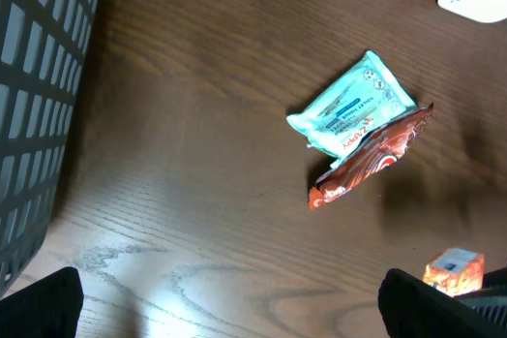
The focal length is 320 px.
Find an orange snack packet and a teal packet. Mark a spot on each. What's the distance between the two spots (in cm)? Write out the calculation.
Orange snack packet: pixel (455, 269), depth ≈ 26.0 cm
Teal packet: pixel (365, 101), depth ≈ 33.9 cm
Gap across the image ≈ 16.5 cm
Depth gap = 33.9 - 26.0 = 7.9 cm
Distance = √(gap across the image² + depth gap²) = √(16.5² + 7.9²) = 18.3 cm
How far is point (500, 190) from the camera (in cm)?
41.7
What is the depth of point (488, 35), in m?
0.386
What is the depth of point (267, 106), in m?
0.353
